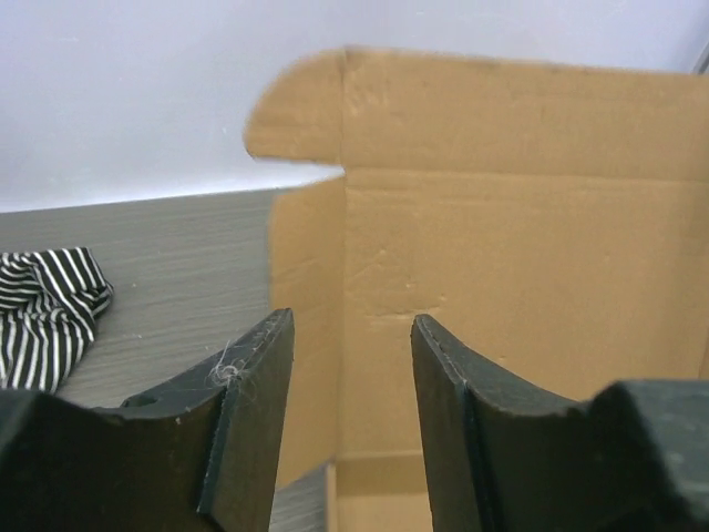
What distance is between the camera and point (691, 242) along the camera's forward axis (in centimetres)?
27.0

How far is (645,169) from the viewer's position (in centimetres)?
25.4

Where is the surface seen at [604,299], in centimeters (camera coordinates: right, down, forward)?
(15.9, 2.0, 27.6)

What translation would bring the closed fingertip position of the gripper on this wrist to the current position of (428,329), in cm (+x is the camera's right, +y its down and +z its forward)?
(2.3, 0.1, -2.4)

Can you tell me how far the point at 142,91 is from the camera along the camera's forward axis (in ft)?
1.664

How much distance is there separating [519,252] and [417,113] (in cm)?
10.3

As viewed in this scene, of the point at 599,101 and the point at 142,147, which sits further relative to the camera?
the point at 142,147

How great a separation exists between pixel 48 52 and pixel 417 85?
45.2cm

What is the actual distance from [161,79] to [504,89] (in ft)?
1.417

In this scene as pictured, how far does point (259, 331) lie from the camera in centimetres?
12.2

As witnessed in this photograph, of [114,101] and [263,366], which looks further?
[114,101]

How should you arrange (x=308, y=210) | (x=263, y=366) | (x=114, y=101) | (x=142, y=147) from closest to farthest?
(x=263, y=366), (x=308, y=210), (x=114, y=101), (x=142, y=147)

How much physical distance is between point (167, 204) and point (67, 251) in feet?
0.655

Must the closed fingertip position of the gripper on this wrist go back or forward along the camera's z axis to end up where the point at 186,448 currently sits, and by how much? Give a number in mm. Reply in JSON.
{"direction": "back", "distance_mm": 91}

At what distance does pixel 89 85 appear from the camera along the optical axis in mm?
488

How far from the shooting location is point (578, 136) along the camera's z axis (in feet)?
0.792

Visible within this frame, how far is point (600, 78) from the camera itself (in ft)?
0.758

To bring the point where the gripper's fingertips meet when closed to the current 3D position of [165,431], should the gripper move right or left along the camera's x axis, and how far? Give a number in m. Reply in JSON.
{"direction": "left", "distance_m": 0.021}

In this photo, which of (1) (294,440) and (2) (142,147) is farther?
(2) (142,147)

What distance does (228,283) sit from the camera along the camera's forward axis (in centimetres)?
47.0

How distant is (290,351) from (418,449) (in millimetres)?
190

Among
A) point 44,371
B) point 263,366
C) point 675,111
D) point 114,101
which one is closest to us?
point 263,366

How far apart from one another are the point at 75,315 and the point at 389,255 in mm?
296

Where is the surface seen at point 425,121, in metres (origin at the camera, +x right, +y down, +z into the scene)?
(0.037, -0.076, 0.226)

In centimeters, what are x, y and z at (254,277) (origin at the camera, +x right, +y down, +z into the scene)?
(-11.1, 1.0, 47.9)

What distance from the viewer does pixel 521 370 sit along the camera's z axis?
0.930ft

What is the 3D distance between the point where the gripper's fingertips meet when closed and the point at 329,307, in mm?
98
